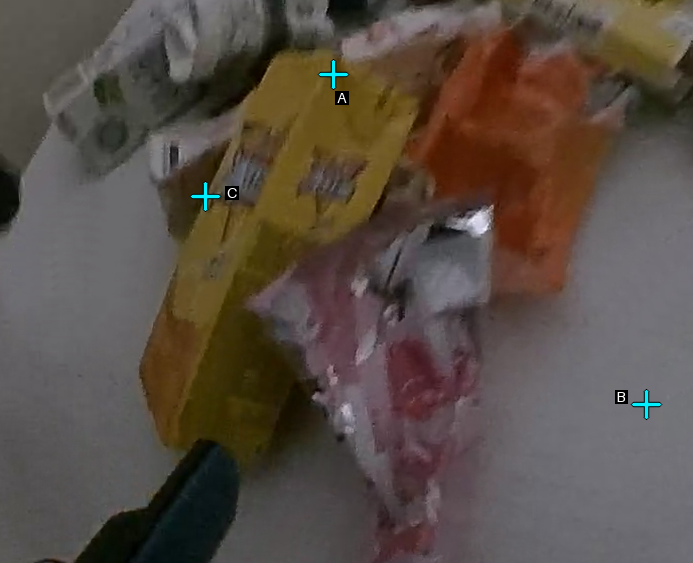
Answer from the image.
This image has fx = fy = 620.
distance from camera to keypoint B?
~0.197 m
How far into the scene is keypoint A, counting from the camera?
~0.180 m
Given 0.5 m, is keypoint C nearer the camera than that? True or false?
true
